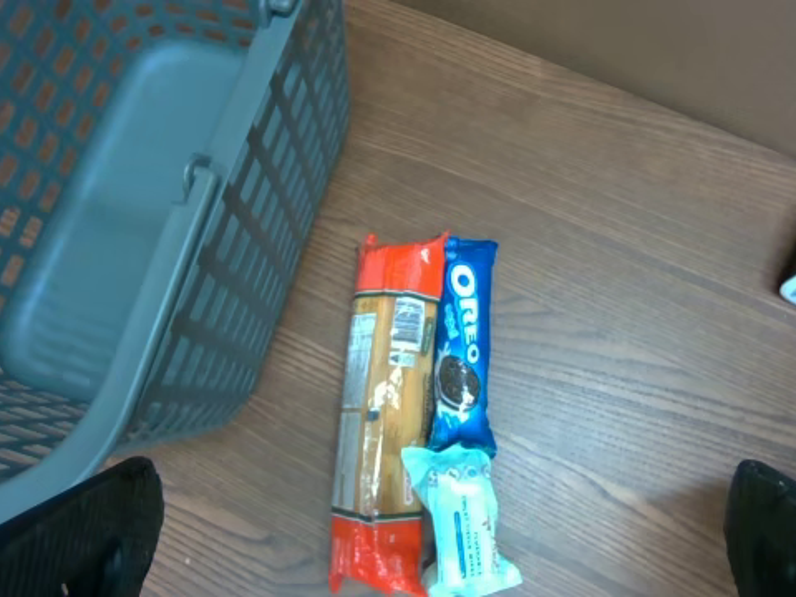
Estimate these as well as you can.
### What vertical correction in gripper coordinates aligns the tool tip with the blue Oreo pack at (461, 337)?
Down by 161 millimetres.

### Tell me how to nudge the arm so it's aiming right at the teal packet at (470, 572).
Right by 26 millimetres / down by 296 millimetres.

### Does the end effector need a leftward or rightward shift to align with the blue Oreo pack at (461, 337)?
Right.

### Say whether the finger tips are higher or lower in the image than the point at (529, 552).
Higher.

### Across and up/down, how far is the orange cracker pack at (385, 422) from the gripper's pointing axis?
Left by 40 millimetres / down by 205 millimetres.

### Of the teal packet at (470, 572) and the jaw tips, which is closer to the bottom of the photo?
The teal packet at (470, 572).

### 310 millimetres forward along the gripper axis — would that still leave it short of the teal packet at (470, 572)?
No.

